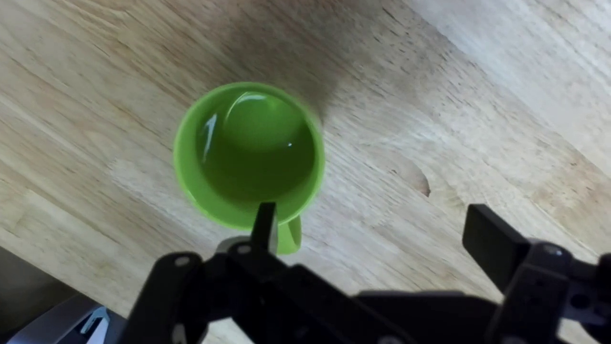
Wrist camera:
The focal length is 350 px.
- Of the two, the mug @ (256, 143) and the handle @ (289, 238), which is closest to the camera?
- the handle
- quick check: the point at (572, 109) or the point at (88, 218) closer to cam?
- the point at (572, 109)
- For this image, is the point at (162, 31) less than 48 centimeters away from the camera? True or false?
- true
